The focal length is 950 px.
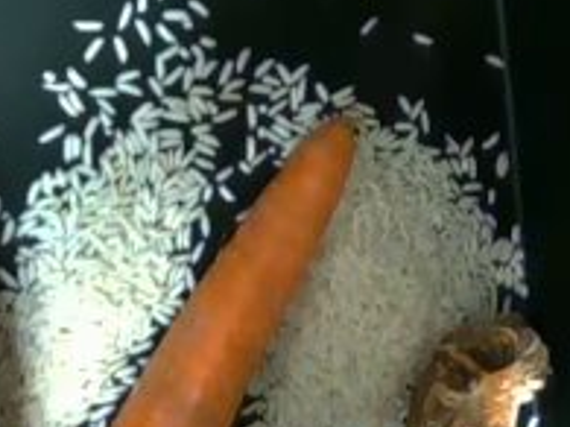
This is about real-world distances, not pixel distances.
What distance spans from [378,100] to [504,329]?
0.257 ft

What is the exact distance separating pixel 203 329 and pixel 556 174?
11.7 cm

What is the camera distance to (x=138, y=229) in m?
0.242

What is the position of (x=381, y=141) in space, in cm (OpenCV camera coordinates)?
(2.7, -2.0, 26.7)

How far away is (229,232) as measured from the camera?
0.252m

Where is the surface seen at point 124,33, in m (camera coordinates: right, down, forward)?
(-0.039, -0.044, 0.231)

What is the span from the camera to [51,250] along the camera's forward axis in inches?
9.23

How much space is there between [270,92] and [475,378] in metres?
0.103

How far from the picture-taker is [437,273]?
0.932 feet

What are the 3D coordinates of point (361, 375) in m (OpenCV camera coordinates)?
(0.022, 0.047, 0.280)

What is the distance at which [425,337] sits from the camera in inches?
11.27

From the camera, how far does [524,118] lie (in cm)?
28.4

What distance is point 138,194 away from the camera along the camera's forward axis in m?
0.241

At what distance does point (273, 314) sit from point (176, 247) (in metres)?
0.030

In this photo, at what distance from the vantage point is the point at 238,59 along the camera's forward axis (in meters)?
0.245

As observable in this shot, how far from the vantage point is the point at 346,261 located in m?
0.269

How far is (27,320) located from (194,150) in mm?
59

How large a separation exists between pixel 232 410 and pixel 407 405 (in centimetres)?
6.9
